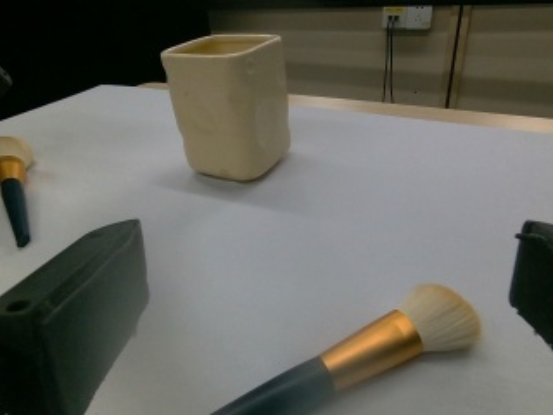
- width (the cup): 3.8 inches
- distance between the golden ferrule @ [386, 343] and the cup @ [223, 68]: 8.4 inches
- the golden ferrule @ [386, 343] estimated length: 1.8 inches
- the cup actual length: 5.4 inches
- the cup or the makeup brush @ [432, 324] farther away: the cup
- the golden ferrule @ [386, 343] depth estimate: 6.7 inches
